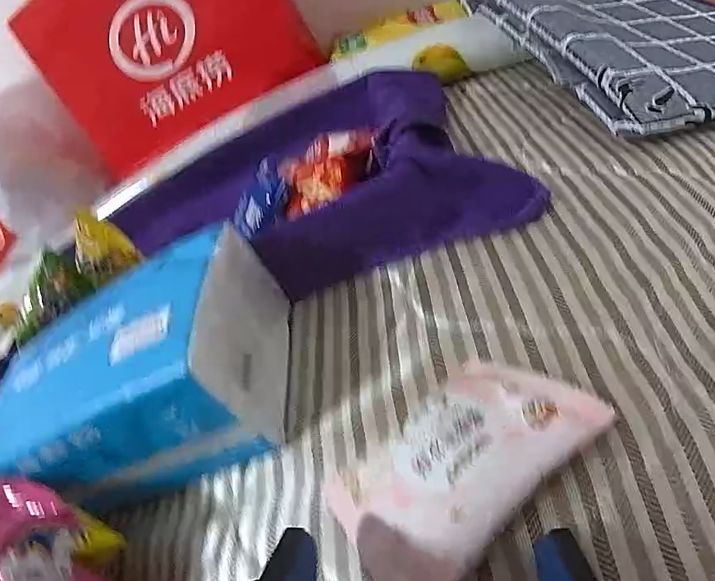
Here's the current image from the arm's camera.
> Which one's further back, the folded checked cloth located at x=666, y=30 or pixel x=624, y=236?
Of the two, the folded checked cloth located at x=666, y=30 and pixel x=624, y=236, the farther is the folded checked cloth located at x=666, y=30.
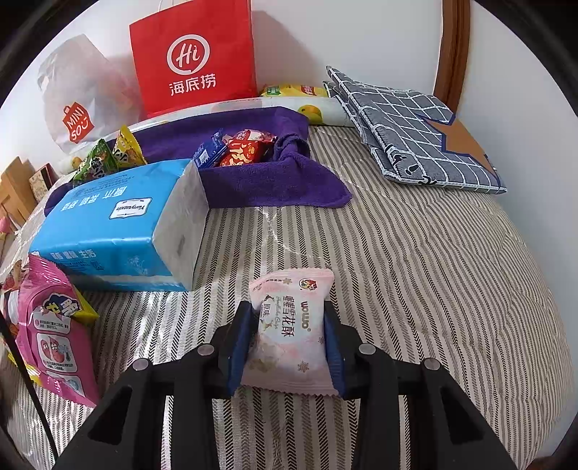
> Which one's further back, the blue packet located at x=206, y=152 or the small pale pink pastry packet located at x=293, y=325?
Of the two, the blue packet located at x=206, y=152 and the small pale pink pastry packet located at x=293, y=325, the farther is the blue packet.
